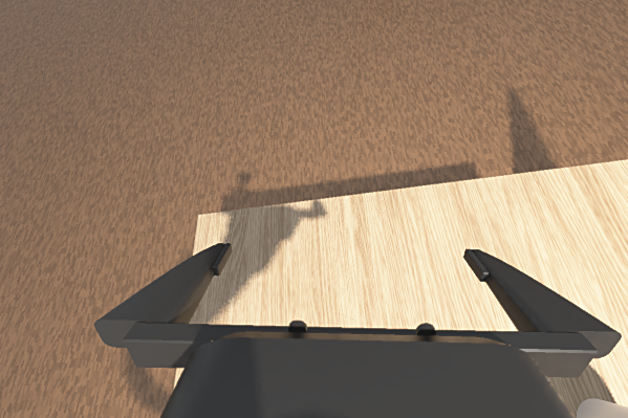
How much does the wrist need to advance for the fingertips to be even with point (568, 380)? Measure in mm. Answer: 93 mm
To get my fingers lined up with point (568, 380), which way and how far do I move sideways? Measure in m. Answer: right by 0.290 m
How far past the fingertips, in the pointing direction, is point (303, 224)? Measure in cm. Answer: 28.4 cm
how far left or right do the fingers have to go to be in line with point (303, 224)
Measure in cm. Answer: left by 5.4 cm
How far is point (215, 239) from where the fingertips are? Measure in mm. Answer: 411 mm
